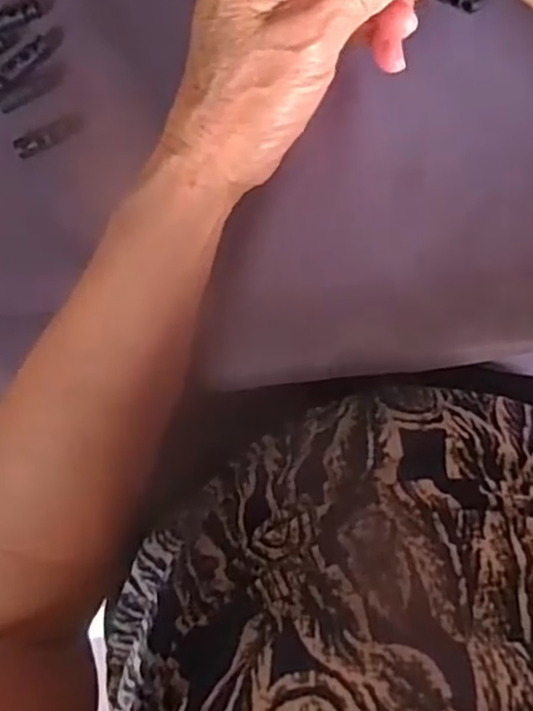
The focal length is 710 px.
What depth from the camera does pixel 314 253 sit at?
0.312m

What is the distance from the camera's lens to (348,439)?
336 mm

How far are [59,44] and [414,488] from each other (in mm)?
256

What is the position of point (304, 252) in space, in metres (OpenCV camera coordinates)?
(0.017, -0.046, 0.312)

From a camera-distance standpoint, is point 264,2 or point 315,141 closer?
point 264,2

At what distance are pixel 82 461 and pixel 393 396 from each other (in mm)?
155

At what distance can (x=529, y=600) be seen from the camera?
260mm

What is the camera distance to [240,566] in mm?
319

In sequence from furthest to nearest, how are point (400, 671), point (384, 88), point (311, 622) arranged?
point (384, 88)
point (311, 622)
point (400, 671)

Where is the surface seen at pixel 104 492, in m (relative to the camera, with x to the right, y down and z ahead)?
(-0.067, 0.057, 0.298)

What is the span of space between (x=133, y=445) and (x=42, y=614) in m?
0.075

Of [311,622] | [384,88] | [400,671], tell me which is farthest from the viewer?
[384,88]

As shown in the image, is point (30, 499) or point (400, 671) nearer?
point (400, 671)

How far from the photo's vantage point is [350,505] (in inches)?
12.38

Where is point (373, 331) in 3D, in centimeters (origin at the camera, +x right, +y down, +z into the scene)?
(4.7, -1.1, 31.4)

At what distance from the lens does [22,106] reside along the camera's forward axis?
1.063ft

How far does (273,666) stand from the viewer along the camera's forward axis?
0.806ft

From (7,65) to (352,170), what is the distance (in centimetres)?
16.6

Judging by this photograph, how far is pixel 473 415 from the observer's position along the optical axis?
1.105 ft

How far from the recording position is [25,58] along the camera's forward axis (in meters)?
0.323

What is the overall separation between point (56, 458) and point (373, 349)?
0.141 m

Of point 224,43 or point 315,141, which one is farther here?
point 315,141

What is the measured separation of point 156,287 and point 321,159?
0.093 metres
